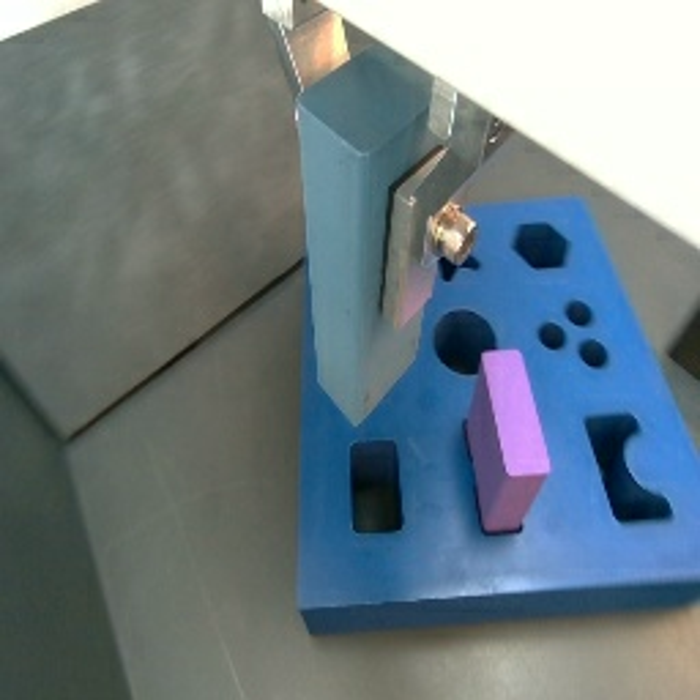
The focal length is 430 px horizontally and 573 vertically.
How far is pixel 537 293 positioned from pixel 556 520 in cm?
12.7

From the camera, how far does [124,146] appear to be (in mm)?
336

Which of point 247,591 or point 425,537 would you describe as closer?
point 425,537

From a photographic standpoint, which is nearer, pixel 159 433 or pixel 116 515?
pixel 116 515

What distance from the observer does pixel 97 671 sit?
0.240m

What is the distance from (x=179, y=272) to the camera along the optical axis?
357 mm

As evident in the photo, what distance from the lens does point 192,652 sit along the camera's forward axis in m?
0.259

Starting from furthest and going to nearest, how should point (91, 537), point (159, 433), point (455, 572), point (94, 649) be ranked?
point (159, 433)
point (91, 537)
point (94, 649)
point (455, 572)

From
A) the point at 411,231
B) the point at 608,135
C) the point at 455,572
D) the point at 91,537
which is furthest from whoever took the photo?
the point at 91,537

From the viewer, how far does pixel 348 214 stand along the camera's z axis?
11.8cm

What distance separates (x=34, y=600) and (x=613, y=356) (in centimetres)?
36.1

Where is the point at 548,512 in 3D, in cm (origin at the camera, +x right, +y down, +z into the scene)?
(11.3, 6.6, 23.3)

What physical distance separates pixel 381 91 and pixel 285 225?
0.938 feet

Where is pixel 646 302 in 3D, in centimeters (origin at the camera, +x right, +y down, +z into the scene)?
(25.7, -3.2, 35.7)

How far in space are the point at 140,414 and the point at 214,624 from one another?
145mm

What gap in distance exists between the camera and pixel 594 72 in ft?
0.206

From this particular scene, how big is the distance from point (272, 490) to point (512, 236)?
0.769 ft

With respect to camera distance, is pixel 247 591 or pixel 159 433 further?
pixel 159 433

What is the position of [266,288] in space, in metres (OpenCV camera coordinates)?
(-0.069, -0.045, 0.396)

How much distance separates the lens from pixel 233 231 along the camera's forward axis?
0.374 meters

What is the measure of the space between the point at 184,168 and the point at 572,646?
376 mm

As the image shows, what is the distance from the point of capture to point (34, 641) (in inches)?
8.54

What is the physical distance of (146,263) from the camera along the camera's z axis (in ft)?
1.136
